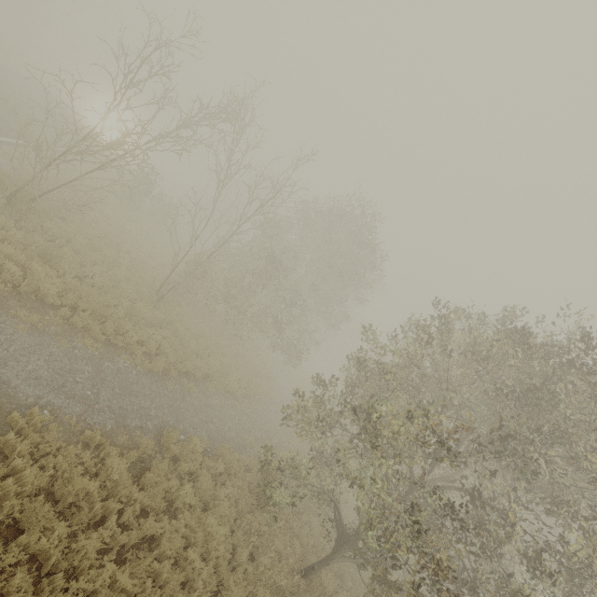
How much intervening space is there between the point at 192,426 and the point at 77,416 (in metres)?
4.54

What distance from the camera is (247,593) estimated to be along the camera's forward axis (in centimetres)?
789

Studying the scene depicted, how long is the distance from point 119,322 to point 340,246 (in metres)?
14.5

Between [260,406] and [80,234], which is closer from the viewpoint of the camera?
[80,234]

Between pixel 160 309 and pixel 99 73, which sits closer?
pixel 160 309

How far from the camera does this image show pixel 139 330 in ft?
41.2

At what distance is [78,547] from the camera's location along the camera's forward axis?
558 cm

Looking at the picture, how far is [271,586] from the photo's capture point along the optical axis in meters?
8.97

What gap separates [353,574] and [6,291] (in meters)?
17.2

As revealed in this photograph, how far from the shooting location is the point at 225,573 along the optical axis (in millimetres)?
7621

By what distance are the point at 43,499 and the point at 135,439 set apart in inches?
128

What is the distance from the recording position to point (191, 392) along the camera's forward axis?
520 inches

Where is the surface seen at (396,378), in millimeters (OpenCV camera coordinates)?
(3158, 2559, 9578)

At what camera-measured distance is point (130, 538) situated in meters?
6.64

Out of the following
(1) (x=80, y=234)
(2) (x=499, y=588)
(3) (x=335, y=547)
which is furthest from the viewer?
(1) (x=80, y=234)

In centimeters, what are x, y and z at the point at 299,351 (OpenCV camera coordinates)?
(11, 416, 2358)

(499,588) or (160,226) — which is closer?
(499,588)

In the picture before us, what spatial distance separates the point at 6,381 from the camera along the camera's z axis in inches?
270

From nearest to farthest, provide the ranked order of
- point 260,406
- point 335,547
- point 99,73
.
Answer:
point 335,547
point 260,406
point 99,73

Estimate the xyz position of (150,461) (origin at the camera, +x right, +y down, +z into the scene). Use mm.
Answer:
(-4338, 4776, 8758)

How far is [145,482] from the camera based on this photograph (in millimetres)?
7895
